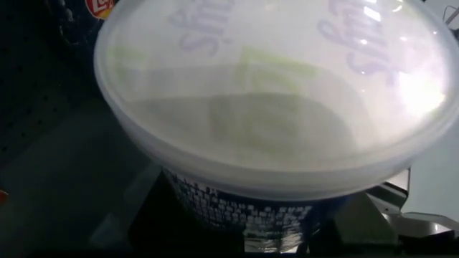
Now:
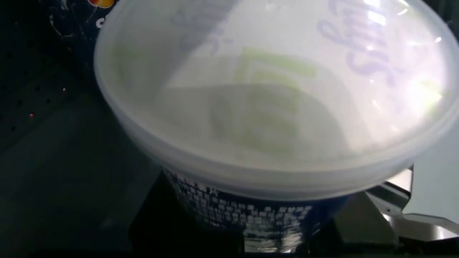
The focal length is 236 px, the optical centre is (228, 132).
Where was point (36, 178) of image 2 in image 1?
[43, 180]
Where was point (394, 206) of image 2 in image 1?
[392, 205]
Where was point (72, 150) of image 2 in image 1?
[77, 154]
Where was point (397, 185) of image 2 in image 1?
[395, 185]
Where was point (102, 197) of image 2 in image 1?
[105, 197]
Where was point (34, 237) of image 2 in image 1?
[42, 235]
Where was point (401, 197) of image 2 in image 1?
[399, 196]
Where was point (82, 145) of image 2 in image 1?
[87, 150]
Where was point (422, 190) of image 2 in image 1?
[420, 189]
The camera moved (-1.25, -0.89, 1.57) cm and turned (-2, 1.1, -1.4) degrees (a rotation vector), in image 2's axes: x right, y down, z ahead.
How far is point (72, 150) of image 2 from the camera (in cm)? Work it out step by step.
In image 1: (77, 154)
Lens distortion: small
Corrected for the turn = (77, 154) rotated by (2, -1.1, 1.4) degrees = (71, 142)
Disparity in y = 142 - 150 = -8 px, too small to triangulate
Depth by eye ~ 29.8 cm
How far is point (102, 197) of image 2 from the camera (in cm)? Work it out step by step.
In image 1: (105, 197)
Lens distortion: small
Corrected for the turn = (105, 197) rotated by (2, -1.1, 1.4) degrees = (99, 186)
Disparity in y = 186 - 197 = -11 px
Pixels from centre = 186 - 132 = 54 px
Depth = (focal length * move down - pixels from centre * move ahead) / disparity = (236 * (-0.89) - 54 * 1.57) / (-11) = (-210.04 - 84.78) / (-11) = -294.82 / (-11) = 26.8 cm
